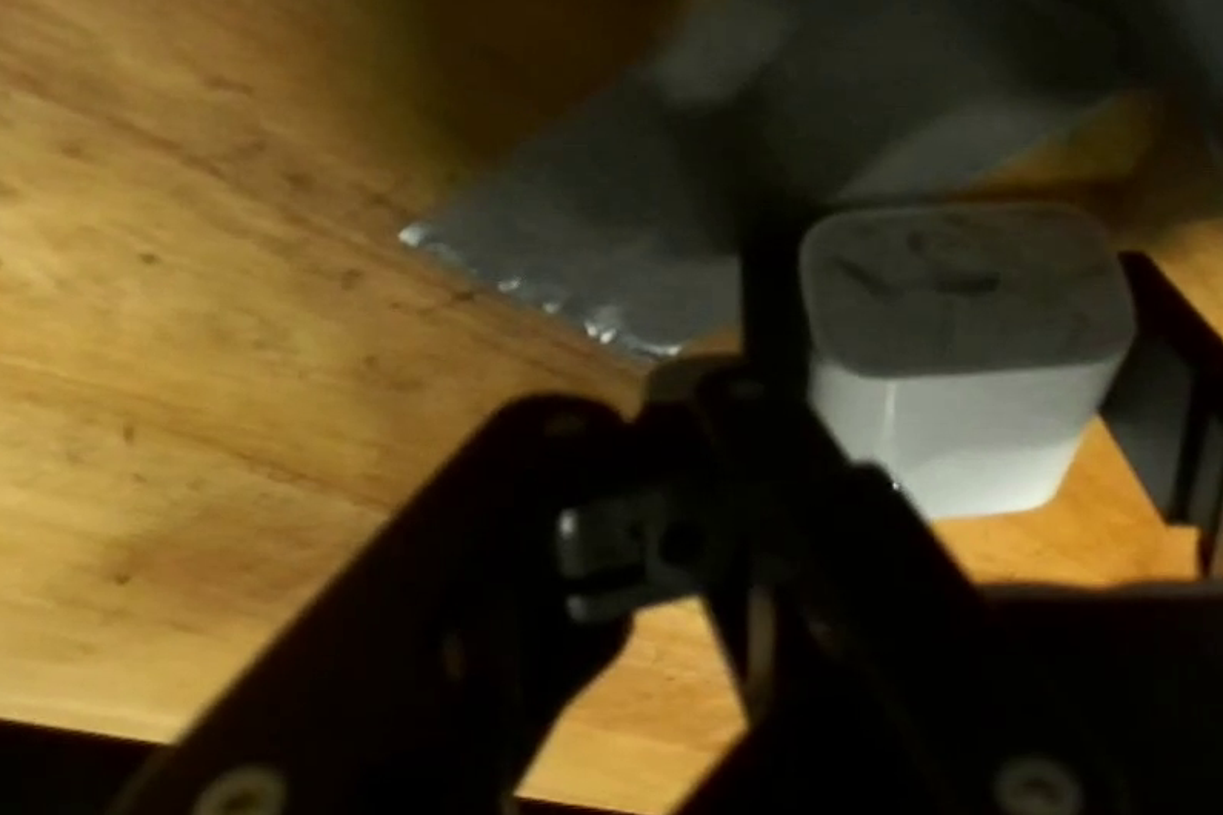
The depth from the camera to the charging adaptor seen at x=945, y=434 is 0.149 m.
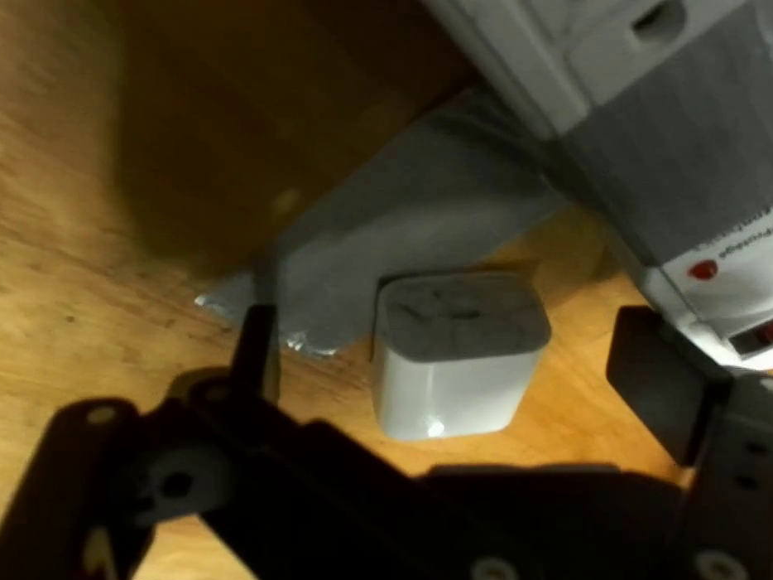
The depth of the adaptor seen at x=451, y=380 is 0.158 m.
